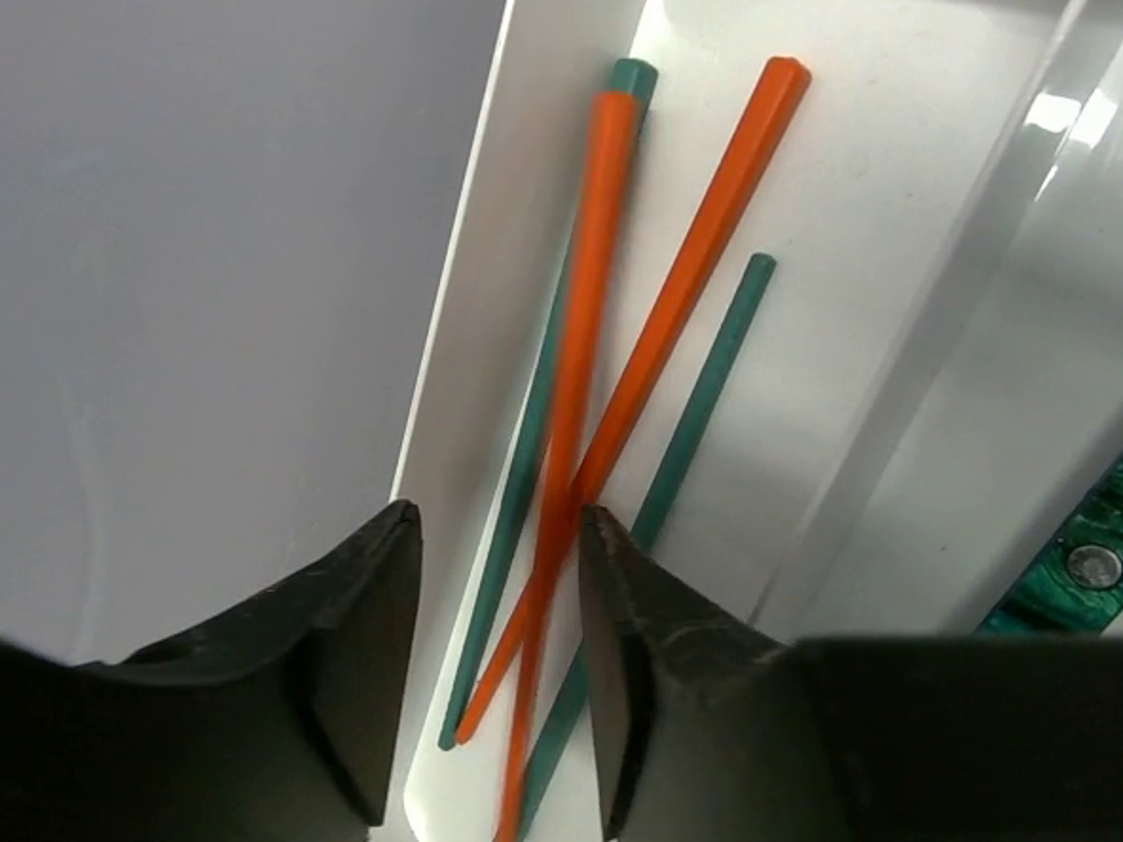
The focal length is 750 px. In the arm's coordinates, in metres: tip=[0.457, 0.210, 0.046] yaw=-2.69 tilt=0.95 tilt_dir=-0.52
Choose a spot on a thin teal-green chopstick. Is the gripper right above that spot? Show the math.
Thin teal-green chopstick: pixel (683, 442)
Spot straight below the gripper: (567, 498)
Error right in the picture ≈ 0.025 m
Error up in the picture ≈ 0.015 m
Picture right, in the arm's axes = (cos(yaw), sin(yaw)) = (cos(-2.69), sin(-2.69)) = (-0.900, -0.436)
Picture up, in the arm's axes = (-sin(yaw), cos(yaw)) = (0.436, -0.900)
Move = error right * picture right + error up * picture up = 0.025 * (-0.900, -0.436) + 0.015 * (0.436, -0.900) = (-0.016, -0.024) m
New position = tip + move = (0.457, 0.210) + (-0.016, -0.024) = (0.441, 0.186) m
Distance to move = sqrt((-0.016)^2 + (-0.024)^2) = 0.029 m
Lined up (within 0.02 m)? 0.029 >= 0.02, so no
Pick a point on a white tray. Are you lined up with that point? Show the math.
White tray: pixel (883, 224)
Spot straight below the gripper: (567, 498)
Error right in the picture ≈ 0.061 m
Error up in the picture ≈ 0.055 m
Picture right, in the arm's axes = (cos(yaw), sin(yaw)) = (cos(-2.69), sin(-2.69)) = (-0.900, -0.436)
Picture up, in the arm's axes = (-sin(yaw), cos(yaw)) = (0.436, -0.900)
Move = error right * picture right + error up * picture up = 0.061 * (-0.900, -0.436) + 0.055 * (0.436, -0.900) = (-0.031, -0.076) m
New position = tip + move = (0.457, 0.210) + (-0.031, -0.076) = (0.426, 0.134) m
Distance to move = sqrt((-0.031)^2 + (-0.076)^2) = 0.082 m
Lined up (within 0.02 m)? 0.082 >= 0.02, so no
